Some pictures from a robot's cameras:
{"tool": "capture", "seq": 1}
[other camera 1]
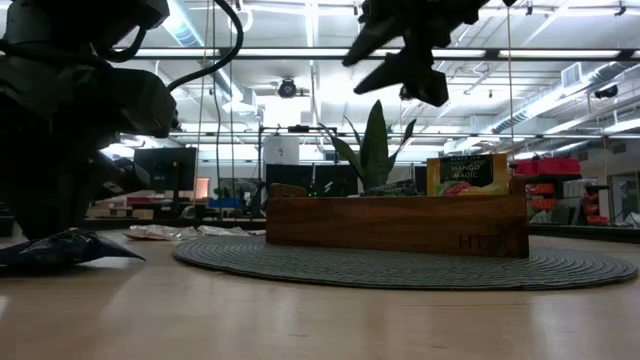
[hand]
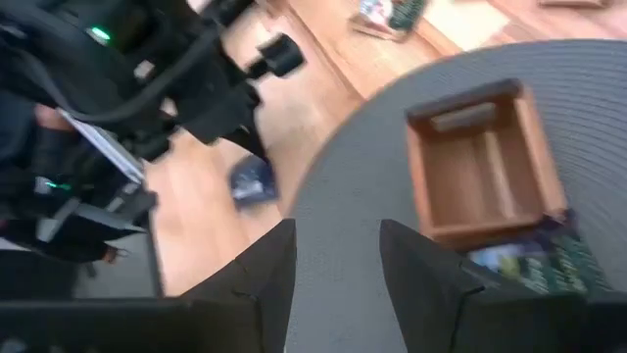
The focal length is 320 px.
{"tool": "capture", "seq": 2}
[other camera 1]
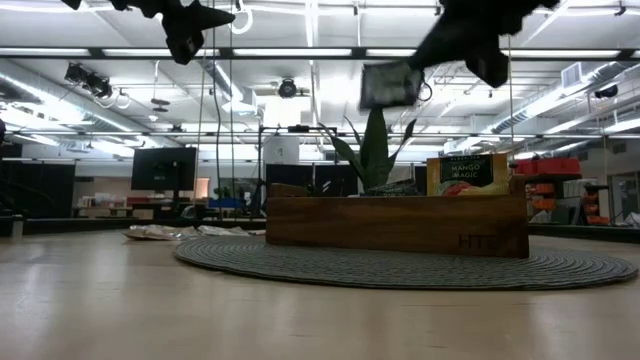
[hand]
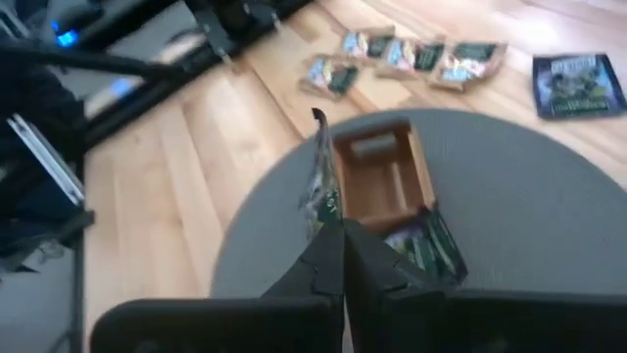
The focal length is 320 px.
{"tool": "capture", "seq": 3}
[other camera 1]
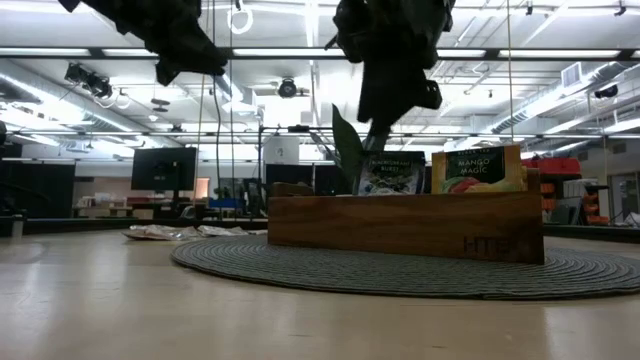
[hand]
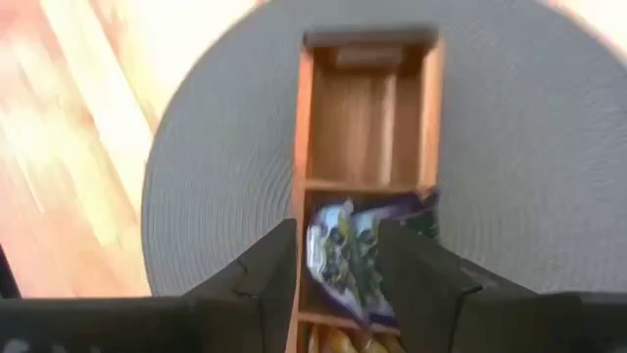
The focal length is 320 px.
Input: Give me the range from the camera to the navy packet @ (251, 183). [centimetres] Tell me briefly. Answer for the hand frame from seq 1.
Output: Around 35.1 centimeters.
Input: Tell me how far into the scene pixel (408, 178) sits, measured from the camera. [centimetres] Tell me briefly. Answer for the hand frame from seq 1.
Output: I'd estimate 27.0 centimeters.
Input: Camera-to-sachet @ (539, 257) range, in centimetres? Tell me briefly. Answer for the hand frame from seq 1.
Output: 16.7 centimeters.
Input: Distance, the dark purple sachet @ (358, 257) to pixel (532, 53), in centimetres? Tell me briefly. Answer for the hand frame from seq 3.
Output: Roughly 17.4 centimeters in a straight line.
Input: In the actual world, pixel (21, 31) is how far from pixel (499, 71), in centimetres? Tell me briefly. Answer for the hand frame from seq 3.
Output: About 41.6 centimeters, straight-line.
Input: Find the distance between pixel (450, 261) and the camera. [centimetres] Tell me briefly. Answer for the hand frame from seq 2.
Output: Pixel (450, 261) sits about 20.3 centimeters away.
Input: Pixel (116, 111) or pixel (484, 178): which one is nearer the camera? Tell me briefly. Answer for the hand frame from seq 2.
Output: That's pixel (484, 178).
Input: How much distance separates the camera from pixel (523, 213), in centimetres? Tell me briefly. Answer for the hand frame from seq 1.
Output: I'd say 21.0 centimeters.
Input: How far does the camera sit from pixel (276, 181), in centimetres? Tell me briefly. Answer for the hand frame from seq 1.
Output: Estimated at 35.0 centimeters.
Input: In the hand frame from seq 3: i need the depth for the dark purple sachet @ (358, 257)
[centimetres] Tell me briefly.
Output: Estimated at 16.2 centimeters.
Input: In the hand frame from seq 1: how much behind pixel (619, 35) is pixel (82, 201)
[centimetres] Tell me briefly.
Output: Depth difference is 41.4 centimeters.
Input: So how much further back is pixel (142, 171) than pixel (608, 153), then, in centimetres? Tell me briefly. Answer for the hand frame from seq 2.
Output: 21.4 centimeters.
